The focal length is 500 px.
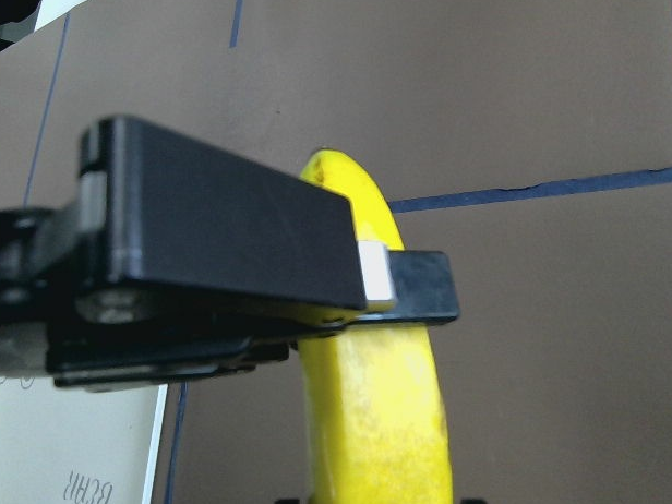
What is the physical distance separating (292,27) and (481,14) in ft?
0.641

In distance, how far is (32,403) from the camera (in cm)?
59.3

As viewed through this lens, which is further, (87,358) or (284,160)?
(284,160)

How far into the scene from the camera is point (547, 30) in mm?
351

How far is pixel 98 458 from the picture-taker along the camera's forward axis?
19.83 inches

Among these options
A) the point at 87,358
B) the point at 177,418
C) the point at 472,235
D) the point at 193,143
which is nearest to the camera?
the point at 193,143

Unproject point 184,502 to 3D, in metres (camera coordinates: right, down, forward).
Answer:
(-0.130, 0.216, 0.434)

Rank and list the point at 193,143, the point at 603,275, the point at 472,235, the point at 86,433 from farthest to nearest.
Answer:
the point at 86,433
the point at 472,235
the point at 603,275
the point at 193,143

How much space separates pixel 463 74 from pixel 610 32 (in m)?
0.098

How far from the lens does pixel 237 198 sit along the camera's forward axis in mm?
84

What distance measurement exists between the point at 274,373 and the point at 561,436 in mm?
218

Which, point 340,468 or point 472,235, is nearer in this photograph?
point 340,468

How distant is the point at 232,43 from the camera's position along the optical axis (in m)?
0.546

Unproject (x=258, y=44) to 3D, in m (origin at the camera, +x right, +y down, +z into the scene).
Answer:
(-0.081, -0.215, 0.522)

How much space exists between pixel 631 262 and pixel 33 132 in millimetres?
822

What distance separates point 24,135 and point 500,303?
78.6 cm

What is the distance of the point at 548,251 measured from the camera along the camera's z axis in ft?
1.040

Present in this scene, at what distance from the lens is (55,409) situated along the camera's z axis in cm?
56.4

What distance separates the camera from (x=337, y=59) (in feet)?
1.492

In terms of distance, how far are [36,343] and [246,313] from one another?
1.66 inches

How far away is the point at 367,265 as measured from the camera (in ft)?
0.394

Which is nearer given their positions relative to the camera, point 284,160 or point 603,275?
point 603,275

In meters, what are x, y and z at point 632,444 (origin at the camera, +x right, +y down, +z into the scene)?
(0.159, 0.104, 0.270)
